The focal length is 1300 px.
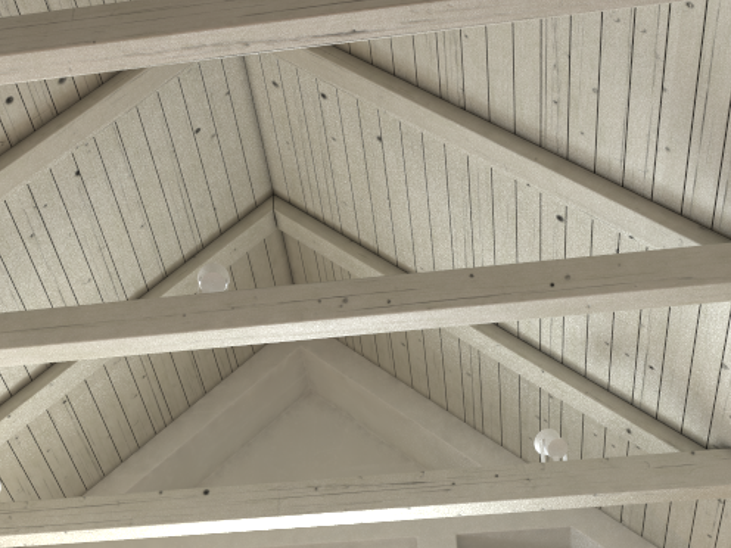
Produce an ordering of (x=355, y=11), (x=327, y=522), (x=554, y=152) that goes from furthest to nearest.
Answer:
(x=327, y=522), (x=554, y=152), (x=355, y=11)

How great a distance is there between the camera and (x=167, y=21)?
5.87 ft

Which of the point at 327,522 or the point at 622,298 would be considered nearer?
the point at 622,298

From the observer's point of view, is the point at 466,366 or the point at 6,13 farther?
the point at 466,366

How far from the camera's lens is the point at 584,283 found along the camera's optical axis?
219 centimetres

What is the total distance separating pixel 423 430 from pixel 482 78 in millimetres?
1211

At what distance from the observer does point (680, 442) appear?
273 cm

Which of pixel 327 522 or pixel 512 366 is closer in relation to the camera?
pixel 327 522

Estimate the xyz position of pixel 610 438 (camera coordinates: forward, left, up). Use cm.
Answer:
(295, -55, -37)

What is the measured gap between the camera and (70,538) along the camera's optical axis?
2696mm

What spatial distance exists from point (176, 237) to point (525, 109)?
41.9 inches

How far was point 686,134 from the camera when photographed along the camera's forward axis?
222 cm

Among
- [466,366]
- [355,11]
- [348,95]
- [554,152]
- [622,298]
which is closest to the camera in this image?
[355,11]

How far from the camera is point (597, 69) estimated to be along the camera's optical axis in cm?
227

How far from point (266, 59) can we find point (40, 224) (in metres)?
0.64

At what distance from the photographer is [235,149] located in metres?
3.20

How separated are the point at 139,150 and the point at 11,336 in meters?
0.81

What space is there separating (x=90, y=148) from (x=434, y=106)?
770 millimetres

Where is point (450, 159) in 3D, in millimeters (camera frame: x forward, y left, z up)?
(2735, -172, 231)

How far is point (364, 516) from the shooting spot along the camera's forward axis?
8.70 ft

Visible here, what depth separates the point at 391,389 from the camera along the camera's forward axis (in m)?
3.52

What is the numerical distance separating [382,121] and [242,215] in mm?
640

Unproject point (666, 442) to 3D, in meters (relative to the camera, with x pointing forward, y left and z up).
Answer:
(2.73, -0.63, -0.35)
